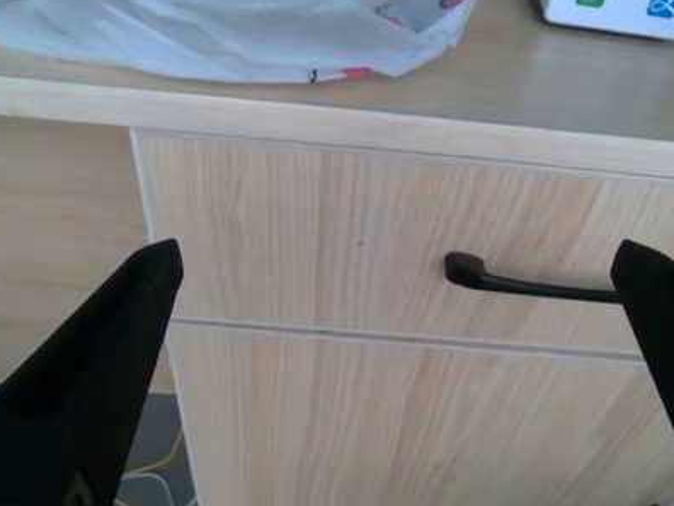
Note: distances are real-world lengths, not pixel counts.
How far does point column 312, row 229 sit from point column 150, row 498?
Around 0.922 metres.
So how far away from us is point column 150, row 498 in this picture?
Roughly 1.022 metres from the viewpoint.
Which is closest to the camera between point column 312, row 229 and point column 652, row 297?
Point column 652, row 297 is closer.
